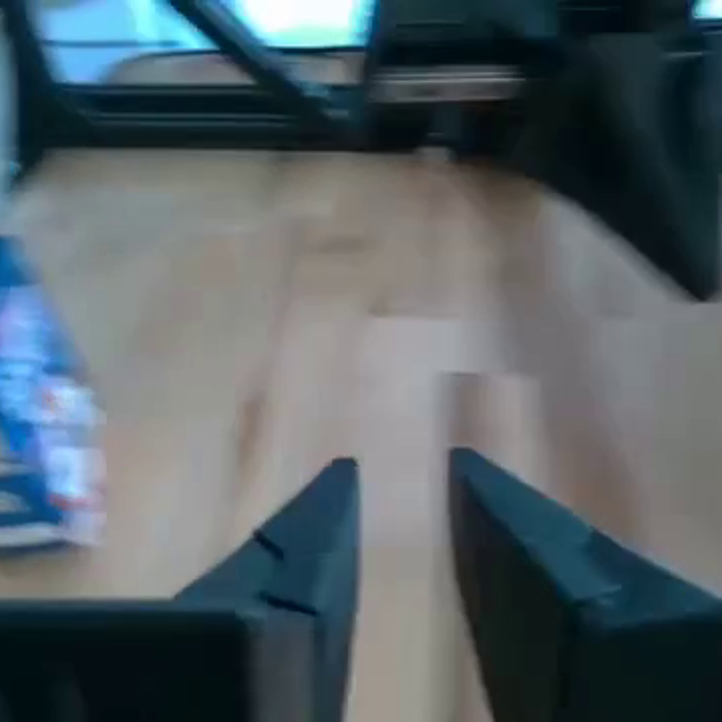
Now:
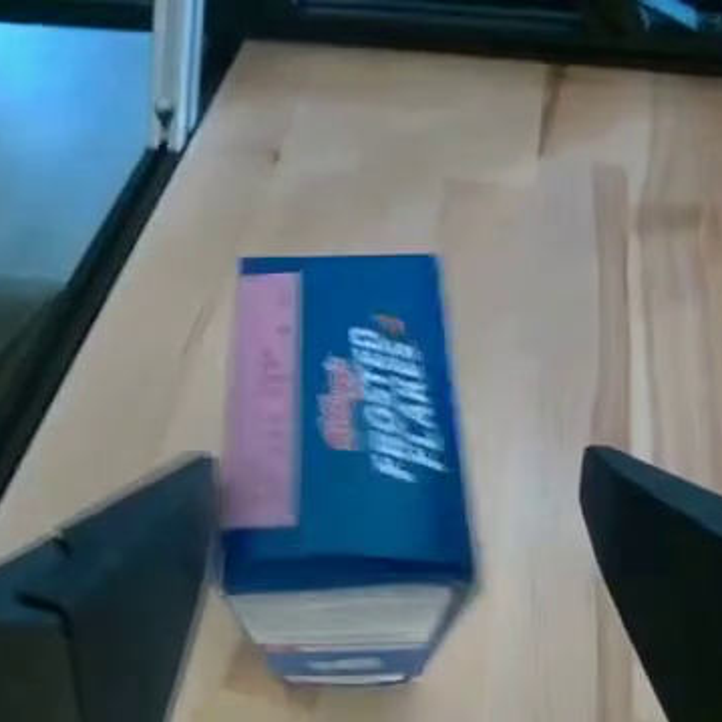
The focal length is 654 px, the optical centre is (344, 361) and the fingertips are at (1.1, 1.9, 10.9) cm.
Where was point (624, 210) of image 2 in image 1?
[308, 242]
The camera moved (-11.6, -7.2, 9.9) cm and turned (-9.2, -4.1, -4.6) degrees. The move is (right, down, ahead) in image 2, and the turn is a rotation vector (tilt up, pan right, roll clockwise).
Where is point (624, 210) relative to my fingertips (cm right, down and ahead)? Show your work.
In image 1: (308, 242)
Lens distortion: small
Corrected for the turn = (308, 242) rotated by (9.2, 4.1, 4.6) degrees = (369, 129)
Parallax in x = 369 - 624 = -255 px
Pixels from centre = 369 - 344 = 25 px
Depth = (focal length * move right - pixels from centre * move ahead) / parallax = (654 * (-11.6) - 25 * 9.9) / (-255) = (-7586.4 - 247.5) / (-255) = -7833.9 / (-255) = 30.7 cm
Right of the camera = (x - centre x) * depth / focal length = (624 - 344) * 30.7 / 654 = 13.1 cm
Down from the camera = (y - centre y) * depth / focal length = (210 - 361) * 30.7 / 654 = -7.1 cm
Offset = (right, down, depth) - fingertips = (13.1, -7.1, 30.7) - (1.1, 1.9, 10.9) = (12.0, -9.0, 19.8) cm
Between the fingers? no
